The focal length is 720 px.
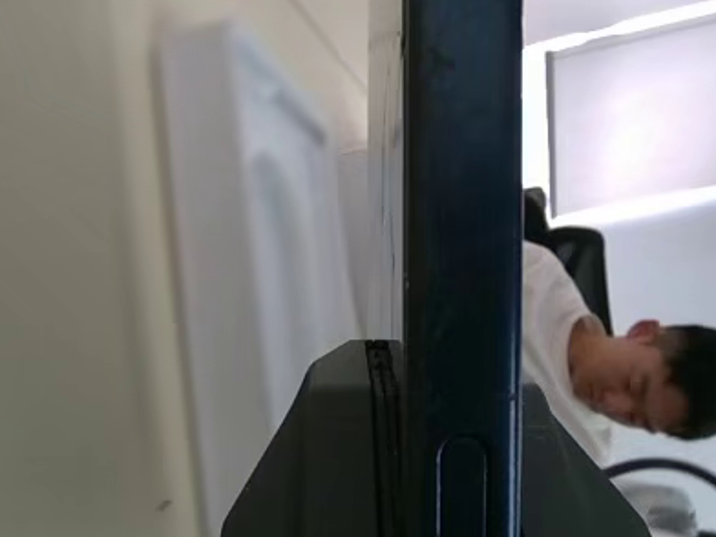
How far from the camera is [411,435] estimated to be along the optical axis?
5.8cm

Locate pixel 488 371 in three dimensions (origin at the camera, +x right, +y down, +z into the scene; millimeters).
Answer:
(10, 8, 58)

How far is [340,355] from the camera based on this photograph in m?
0.09

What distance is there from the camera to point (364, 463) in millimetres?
68

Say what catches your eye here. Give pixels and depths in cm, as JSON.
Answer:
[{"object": "person", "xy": [649, 377], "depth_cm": 98.7}]

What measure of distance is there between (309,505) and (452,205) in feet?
0.10

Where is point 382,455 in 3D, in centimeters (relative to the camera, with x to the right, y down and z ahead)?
(0.2, 1.8, 6.8)

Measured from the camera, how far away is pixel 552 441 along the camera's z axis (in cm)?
7.4

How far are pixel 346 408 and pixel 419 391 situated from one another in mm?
18

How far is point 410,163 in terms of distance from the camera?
60 mm

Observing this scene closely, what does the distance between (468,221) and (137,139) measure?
0.14 meters

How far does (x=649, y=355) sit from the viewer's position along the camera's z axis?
3.258ft

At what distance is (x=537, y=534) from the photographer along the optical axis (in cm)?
6.4

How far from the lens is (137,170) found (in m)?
0.18

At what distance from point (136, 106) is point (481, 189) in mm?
147
